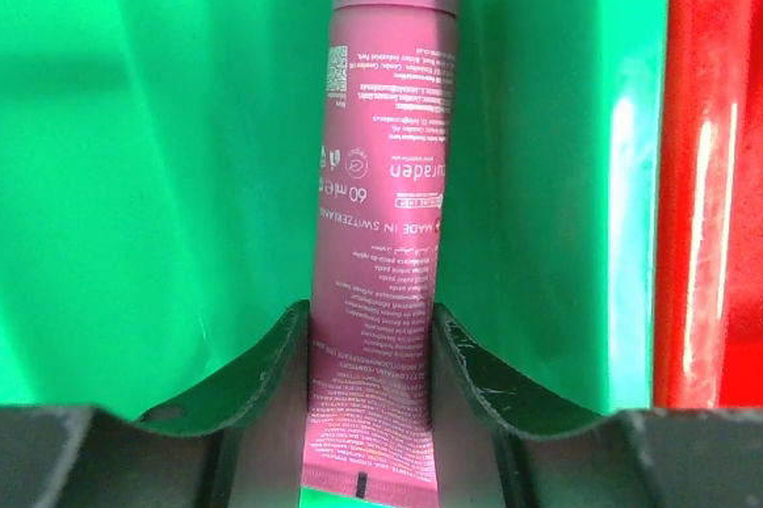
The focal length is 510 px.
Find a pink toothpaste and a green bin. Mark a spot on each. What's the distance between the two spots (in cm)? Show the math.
Pink toothpaste: pixel (385, 162), depth ≈ 11.3 cm
Green bin: pixel (124, 162), depth ≈ 14.1 cm
Difference in the image plane ≈ 7.2 cm
Depth difference = 14.1 - 11.3 = 2.8 cm
Distance = √(difference in the image plane² + depth difference²) = √(7.2² + 2.8²) = 7.7 cm
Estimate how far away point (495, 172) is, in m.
0.149
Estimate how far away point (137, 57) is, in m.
0.144
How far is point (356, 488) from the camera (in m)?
0.128
